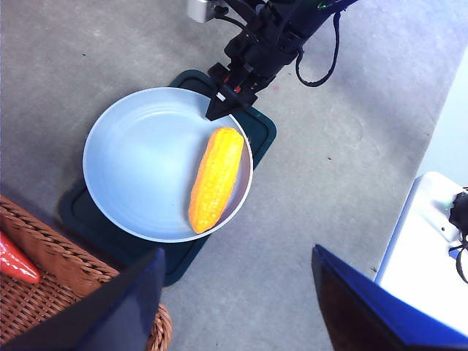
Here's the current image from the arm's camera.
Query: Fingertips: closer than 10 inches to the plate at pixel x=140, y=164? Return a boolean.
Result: false
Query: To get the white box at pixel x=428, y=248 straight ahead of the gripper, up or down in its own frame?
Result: down
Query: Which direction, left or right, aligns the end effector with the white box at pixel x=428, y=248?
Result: right
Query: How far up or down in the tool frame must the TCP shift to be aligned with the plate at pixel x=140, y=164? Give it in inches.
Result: down: 2.6
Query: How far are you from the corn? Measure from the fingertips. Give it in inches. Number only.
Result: 10.9
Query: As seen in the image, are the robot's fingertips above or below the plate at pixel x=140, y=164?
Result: below
